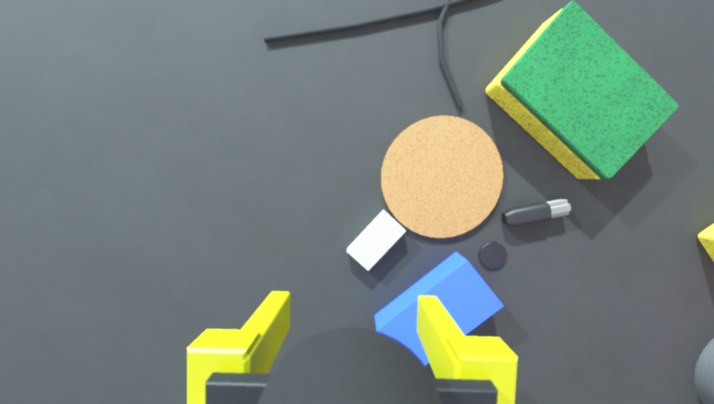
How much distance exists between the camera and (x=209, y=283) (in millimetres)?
222

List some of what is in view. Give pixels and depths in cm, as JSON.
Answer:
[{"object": "plug", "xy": [535, 212], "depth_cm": 20.6}, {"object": "coin", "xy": [492, 255], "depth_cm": 21.9}, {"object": "coaster", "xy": [441, 176], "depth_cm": 21.1}, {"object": "sponge", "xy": [581, 95], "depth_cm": 18.2}, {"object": "block", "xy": [375, 240], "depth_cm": 20.8}]

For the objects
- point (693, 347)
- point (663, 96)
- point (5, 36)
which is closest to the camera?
point (663, 96)

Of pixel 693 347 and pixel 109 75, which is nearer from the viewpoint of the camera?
pixel 109 75

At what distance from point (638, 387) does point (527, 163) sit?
8.58 inches

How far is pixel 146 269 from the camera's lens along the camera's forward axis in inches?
8.70

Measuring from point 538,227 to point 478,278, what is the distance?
7.0 cm

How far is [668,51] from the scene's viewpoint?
206 mm

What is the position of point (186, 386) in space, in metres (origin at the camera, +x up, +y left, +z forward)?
(-0.157, 0.145, 0.231)

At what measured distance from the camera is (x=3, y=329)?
0.23m

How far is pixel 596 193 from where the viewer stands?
0.710 feet

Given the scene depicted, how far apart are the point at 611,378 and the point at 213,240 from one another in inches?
13.91

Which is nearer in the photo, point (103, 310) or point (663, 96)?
point (663, 96)

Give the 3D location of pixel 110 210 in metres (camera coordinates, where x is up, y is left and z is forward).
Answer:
(-0.007, 0.195, 0.216)

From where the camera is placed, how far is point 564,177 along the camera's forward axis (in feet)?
0.71

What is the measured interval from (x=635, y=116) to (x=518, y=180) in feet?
0.26

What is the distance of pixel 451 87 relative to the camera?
0.671 ft

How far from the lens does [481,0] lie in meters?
0.20
